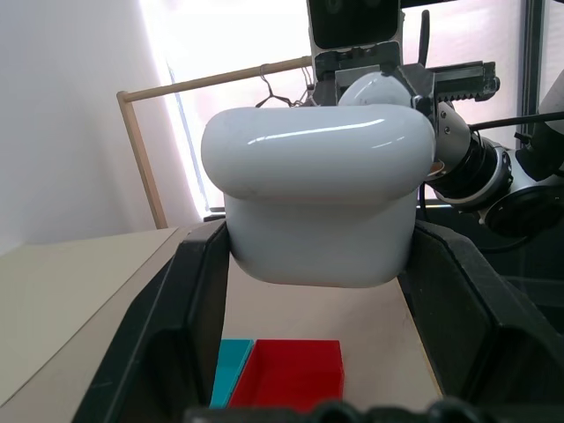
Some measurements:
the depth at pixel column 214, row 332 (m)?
0.077
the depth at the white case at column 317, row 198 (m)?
0.078
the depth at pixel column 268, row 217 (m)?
0.088
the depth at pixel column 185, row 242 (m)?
0.082
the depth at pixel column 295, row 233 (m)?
0.089
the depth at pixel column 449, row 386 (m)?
0.070
